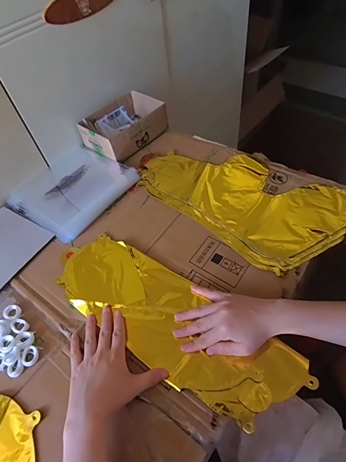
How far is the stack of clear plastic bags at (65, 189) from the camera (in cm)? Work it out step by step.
Opposite edges: (7, 202), (139, 176)
Real size ≈ 29.2 cm
Size in the image = √((139 − 7)² + (202 − 176)²) = 135 px
Focal length ≈ 290 px
Depth = focal length × real size ÷ size in the image = 290 × 29.2 ÷ 135 = 62.7 cm
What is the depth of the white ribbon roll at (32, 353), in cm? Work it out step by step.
Opposite edges: (34, 345), (26, 367)
Real size ≈ 3.4 cm
Size in the image = √((34 − 26)² + (367 − 345)²) = 23 px
Depth = focal length × real size ÷ size in the image = 290 × 3.4 ÷ 23 = 42.9 cm
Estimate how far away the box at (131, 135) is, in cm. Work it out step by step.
Opposite edges: (87, 148), (164, 102)
Real size ≈ 22.3 cm
Size in the image = √((164 − 87)² + (148 − 102)²) = 90 px
Depth = focal length × real size ÷ size in the image = 290 × 22.3 ÷ 90 = 71.9 cm
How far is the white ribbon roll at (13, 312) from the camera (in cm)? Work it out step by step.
Opposite edges: (2, 312), (21, 312)
Real size ≈ 3.1 cm
Size in the image = 21 − 2 = 19 px
Depth = focal length × real size ÷ size in the image = 290 × 3.1 ÷ 19 = 47.3 cm
